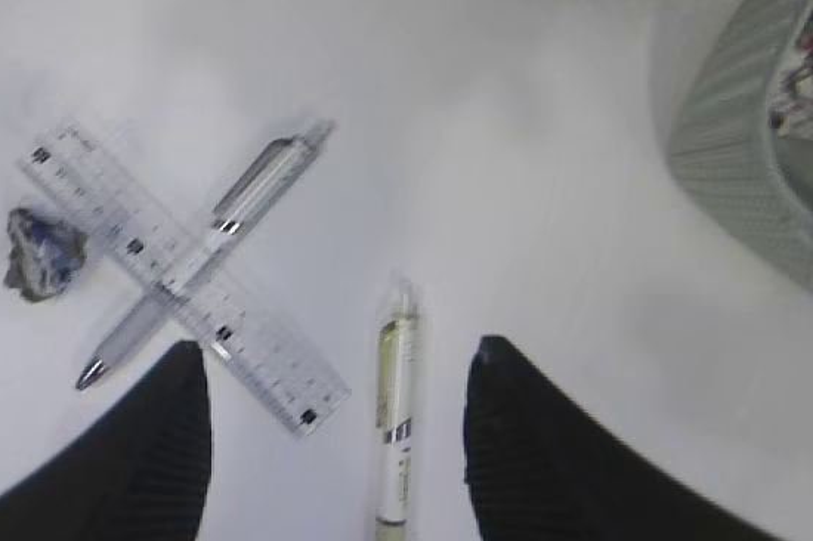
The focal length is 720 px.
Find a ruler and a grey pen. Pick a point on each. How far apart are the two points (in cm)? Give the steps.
Ruler: pixel (68, 164), depth ≈ 29.9 cm
Grey pen: pixel (286, 157), depth ≈ 30.1 cm
Gap across the image ≈ 8.9 cm
Depth gap = 30.1 - 29.9 = 0.2 cm
Distance = √(gap across the image² + depth gap²) = √(8.9² + 0.2²) = 8.9 cm
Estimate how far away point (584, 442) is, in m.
0.084
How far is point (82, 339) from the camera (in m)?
0.302
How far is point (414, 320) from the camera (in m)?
0.300
